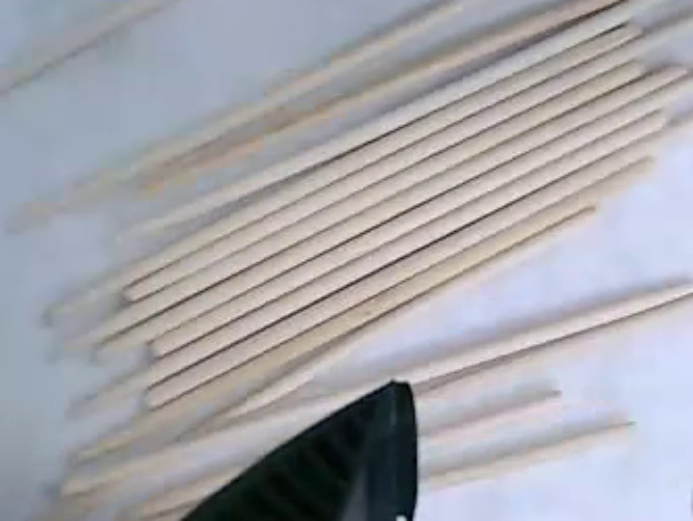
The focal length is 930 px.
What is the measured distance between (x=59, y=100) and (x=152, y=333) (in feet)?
0.248

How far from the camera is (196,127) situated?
0.964 feet

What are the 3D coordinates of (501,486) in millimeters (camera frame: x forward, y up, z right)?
(272, -67, 45)

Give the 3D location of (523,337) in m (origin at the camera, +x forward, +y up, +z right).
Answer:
(0.275, -0.023, 0.053)

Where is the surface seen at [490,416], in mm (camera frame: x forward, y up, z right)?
(274, -46, 43)

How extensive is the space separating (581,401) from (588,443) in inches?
0.49

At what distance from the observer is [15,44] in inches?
11.92

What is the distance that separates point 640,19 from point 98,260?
6.99 inches

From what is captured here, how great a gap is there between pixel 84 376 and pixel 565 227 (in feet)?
0.492

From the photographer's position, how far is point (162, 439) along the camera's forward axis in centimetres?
28.7

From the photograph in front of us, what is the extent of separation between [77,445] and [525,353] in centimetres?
13.5

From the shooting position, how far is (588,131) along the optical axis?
0.903 feet

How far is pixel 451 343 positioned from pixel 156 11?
0.134 meters

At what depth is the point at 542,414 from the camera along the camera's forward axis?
0.894 feet

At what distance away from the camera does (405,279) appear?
0.281 metres

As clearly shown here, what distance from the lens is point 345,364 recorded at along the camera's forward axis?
282mm

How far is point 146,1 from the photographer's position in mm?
299

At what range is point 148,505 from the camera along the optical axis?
0.285 metres
